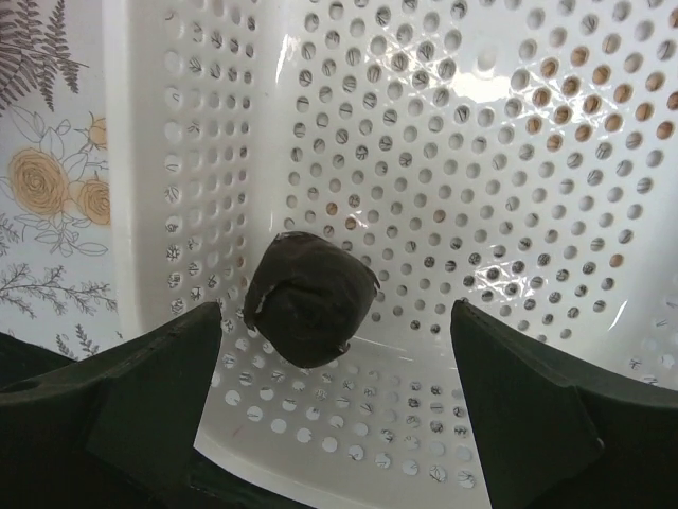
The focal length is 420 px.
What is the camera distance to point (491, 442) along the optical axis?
11.1 cm

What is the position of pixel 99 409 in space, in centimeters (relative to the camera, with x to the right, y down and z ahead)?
(-4.3, 2.7, 7.4)

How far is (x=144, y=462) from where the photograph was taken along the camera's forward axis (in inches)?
3.61

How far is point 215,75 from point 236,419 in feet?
0.46

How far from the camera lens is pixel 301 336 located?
0.576 ft

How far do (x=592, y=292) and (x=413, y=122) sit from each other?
0.393ft

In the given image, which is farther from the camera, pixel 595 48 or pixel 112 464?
pixel 595 48

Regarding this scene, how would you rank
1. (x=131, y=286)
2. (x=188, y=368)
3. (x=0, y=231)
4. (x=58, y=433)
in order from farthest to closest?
(x=0, y=231)
(x=131, y=286)
(x=188, y=368)
(x=58, y=433)

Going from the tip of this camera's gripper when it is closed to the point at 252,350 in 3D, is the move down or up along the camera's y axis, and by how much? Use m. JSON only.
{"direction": "down", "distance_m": 0.025}

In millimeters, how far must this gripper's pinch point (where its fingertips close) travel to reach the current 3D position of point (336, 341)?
29

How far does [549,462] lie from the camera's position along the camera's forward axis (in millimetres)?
80

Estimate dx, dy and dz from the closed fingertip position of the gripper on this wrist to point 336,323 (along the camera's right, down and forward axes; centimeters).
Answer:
(0.0, 0.8, 2.3)

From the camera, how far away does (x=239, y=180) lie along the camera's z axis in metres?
0.20

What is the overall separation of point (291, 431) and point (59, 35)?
0.23 m

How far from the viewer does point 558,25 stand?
172 mm

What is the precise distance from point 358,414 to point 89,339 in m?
0.19

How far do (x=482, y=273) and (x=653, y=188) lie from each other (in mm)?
82

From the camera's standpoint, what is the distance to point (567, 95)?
17.9 cm

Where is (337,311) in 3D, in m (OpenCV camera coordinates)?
(-0.001, 0.021, 0.172)

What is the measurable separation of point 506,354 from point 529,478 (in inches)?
1.06

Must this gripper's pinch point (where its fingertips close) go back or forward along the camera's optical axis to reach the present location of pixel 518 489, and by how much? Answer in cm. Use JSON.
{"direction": "back", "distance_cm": 5.5}

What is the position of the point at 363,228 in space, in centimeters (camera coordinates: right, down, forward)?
(1.2, -1.6, 21.2)

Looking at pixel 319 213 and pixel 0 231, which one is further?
pixel 0 231

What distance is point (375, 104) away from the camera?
0.643ft

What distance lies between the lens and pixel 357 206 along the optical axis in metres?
0.21

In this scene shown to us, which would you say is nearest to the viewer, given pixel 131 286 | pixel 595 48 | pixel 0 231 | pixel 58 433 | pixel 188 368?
pixel 58 433

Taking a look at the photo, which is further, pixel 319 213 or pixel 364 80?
pixel 319 213
